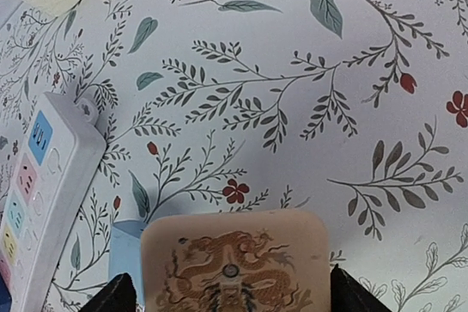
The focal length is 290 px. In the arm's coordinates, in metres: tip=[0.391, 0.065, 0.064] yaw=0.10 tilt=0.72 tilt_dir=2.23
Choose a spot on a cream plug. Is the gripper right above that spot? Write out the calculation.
Cream plug: pixel (234, 275)
Spot straight below the gripper: (230, 289)
Gap right in the picture ~ 0.009 m
Gap up in the picture ~ 0.011 m
Picture right, in the arm's axes = (cos(yaw), sin(yaw)) = (cos(0.10), sin(0.10)) = (0.995, 0.100)
Picture up, in the arm's axes = (-sin(yaw), cos(yaw)) = (-0.100, 0.995)
Move = gap right * picture right + gap up * picture up = 0.009 * (0.995, 0.100) + 0.011 * (-0.100, 0.995) = (0.008, 0.012) m
Goal = tip + move = (0.391, 0.065) + (0.008, 0.012) = (0.399, 0.077) m
Distance to move = sqrt(0.008**2 + 0.012**2) = 0.014 m
Lined up (within 0.02 m)? 0.014 < 0.02, so yes
